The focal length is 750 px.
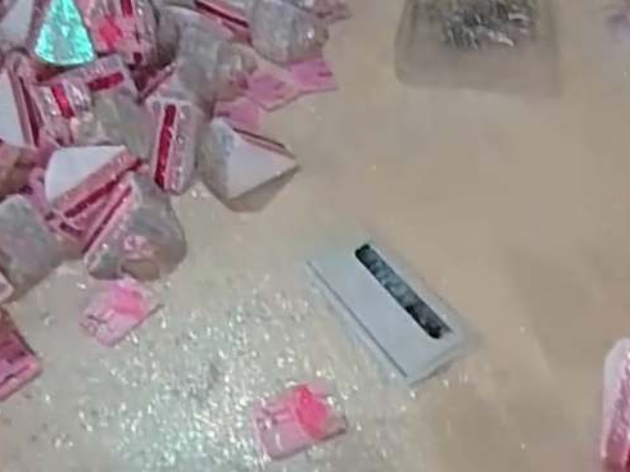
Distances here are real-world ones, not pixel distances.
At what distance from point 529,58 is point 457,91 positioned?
0.089 m

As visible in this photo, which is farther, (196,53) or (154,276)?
(196,53)

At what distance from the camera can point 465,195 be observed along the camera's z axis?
84.8cm

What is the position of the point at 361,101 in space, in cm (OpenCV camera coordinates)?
(5.2, -15.2, 84.9)

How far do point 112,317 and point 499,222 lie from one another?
430mm

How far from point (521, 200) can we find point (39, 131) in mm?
526

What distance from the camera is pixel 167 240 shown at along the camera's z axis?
69.3 cm

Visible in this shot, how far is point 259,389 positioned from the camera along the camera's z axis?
23.24 inches

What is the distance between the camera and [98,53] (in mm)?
828

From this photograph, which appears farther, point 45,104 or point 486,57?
point 486,57

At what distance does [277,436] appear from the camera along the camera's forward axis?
22.15 inches

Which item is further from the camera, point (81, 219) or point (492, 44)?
point (492, 44)

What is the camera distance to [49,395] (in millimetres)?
601

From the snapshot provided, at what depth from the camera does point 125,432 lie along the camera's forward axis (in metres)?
0.576

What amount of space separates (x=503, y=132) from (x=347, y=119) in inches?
7.05

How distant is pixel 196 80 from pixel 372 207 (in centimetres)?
24.5

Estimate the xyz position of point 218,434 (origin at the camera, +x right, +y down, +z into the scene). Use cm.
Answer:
(-7.3, 15.1, 56.9)

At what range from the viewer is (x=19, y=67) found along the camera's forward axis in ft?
2.692

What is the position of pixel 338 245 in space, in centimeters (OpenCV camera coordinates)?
(2.1, 0.9, 69.4)

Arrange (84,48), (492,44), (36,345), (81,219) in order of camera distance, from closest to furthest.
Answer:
(36,345)
(81,219)
(84,48)
(492,44)

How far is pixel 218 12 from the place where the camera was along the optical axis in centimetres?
94.3

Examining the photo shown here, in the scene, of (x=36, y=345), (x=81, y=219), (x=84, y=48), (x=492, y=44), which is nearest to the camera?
(x=36, y=345)

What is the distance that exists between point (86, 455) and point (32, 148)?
0.354m
